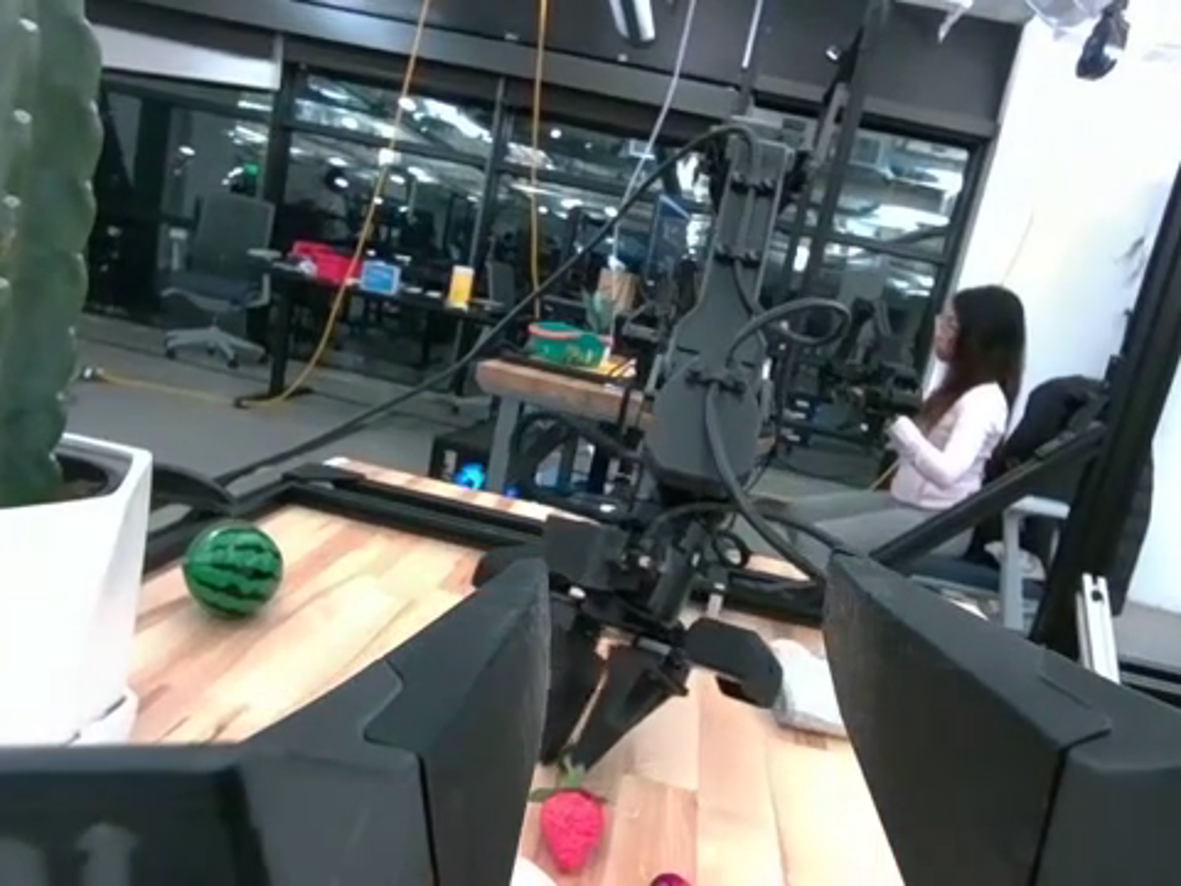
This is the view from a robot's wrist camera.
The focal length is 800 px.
### Calculate the distance from the strawberry seen at (569,808) to the green striped ball seen at (232,567).
Options: 13.7 cm | 6.6 cm | 28.3 cm | 3.2 cm
28.3 cm

### Confirm or deny: the green striped ball seen at (232,567) is wider than 3 cm.
Options: Yes | No
Yes

